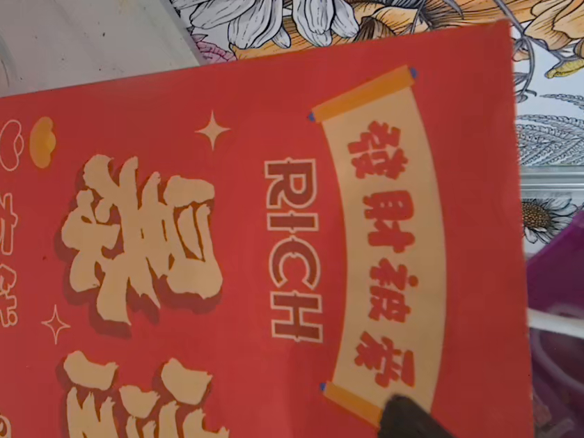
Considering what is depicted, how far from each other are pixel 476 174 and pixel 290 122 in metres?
0.055

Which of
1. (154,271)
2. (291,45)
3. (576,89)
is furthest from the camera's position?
(576,89)

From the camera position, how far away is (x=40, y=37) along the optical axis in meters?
0.307

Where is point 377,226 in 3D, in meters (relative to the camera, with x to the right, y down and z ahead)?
(0.024, 0.001, 0.160)

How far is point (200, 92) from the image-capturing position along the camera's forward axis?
0.555 feet

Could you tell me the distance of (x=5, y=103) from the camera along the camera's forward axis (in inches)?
7.46

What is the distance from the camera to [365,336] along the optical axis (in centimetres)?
16.3

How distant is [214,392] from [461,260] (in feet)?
0.297

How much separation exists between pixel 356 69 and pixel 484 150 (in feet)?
0.137

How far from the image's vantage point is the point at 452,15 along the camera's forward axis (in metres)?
0.592

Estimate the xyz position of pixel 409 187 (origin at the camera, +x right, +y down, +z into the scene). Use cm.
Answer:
(3.3, -1.0, 15.8)

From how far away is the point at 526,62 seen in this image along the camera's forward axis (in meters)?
0.677

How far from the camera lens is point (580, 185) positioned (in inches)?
36.83

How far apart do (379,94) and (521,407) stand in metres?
0.089

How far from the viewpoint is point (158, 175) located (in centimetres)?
17.4

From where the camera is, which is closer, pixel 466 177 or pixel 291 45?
pixel 466 177

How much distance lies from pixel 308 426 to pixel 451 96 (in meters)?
0.106

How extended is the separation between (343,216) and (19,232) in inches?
5.52

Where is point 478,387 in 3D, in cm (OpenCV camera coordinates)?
(4.8, 4.3, 15.8)

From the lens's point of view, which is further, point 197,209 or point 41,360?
point 41,360

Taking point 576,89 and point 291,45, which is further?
point 576,89

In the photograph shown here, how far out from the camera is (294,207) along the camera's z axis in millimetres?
165

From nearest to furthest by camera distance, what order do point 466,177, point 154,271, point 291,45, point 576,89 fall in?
1. point 466,177
2. point 154,271
3. point 291,45
4. point 576,89
